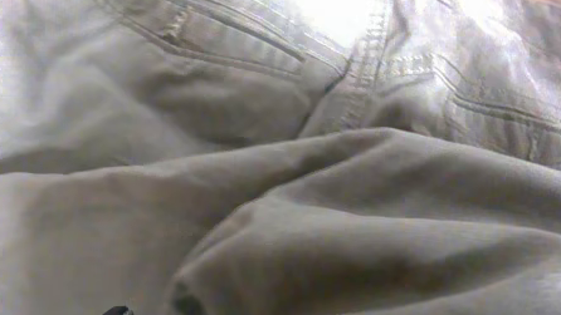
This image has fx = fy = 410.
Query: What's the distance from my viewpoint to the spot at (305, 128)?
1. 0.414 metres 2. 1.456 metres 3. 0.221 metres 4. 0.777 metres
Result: 3
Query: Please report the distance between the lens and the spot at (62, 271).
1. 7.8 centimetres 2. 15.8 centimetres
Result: 2
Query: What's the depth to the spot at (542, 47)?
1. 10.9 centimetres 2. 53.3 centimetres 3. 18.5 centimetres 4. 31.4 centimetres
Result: 4
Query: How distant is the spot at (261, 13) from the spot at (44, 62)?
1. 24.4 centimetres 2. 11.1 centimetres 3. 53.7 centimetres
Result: 2
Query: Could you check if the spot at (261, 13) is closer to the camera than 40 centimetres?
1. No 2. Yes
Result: 2
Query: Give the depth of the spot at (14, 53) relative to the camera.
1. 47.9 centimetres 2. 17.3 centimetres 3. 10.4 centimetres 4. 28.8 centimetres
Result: 2
